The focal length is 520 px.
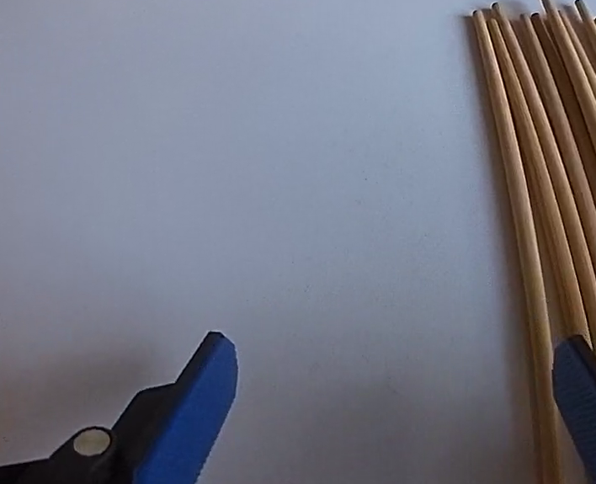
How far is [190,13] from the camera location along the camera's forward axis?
0.697 ft

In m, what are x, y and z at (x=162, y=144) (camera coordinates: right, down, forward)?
(-0.052, -0.036, 0.191)

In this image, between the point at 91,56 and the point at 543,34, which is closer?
the point at 543,34

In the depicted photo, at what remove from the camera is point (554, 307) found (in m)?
0.15

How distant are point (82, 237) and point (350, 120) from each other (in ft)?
0.36

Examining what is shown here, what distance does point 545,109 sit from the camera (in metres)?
0.18

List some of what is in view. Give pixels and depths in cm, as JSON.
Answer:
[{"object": "white counter", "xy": [229, 148], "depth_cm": 18.7}]

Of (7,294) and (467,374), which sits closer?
(467,374)

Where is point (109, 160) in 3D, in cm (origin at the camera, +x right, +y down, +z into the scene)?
(-7.5, -3.0, 19.1)

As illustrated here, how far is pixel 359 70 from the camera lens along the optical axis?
7.55 inches

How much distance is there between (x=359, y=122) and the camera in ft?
0.60

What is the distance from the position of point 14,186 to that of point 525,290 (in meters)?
0.20

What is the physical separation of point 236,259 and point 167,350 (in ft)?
0.13

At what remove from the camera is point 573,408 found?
9.9 centimetres

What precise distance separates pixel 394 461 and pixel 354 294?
0.179ft

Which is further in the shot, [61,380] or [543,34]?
[543,34]

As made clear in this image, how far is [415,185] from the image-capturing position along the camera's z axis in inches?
6.83

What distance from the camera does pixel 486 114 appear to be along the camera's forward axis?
17.9 cm
